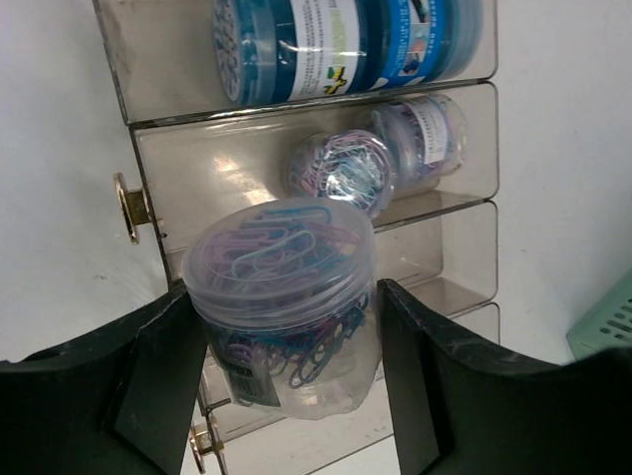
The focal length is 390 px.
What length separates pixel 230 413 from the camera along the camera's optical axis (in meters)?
0.30

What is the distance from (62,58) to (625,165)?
0.51m

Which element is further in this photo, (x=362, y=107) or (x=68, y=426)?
(x=362, y=107)

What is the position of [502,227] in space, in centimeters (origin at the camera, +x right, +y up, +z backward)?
(17.4, 0.9, -37.0)

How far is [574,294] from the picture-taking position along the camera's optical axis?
0.43 metres

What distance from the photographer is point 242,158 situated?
263 millimetres

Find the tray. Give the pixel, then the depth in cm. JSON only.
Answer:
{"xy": [437, 288], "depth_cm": 35.1}

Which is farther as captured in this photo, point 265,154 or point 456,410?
point 265,154

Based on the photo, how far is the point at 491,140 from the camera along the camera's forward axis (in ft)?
1.12

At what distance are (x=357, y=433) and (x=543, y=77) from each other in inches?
14.12

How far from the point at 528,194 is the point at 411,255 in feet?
0.45

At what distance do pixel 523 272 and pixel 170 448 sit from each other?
1.247ft

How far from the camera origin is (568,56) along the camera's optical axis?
1.167ft

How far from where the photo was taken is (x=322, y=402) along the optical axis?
124 mm

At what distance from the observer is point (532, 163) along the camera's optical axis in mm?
367

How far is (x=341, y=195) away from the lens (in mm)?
238

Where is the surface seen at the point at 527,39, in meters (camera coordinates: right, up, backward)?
(0.179, 0.168, -0.334)

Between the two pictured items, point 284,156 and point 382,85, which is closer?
point 382,85
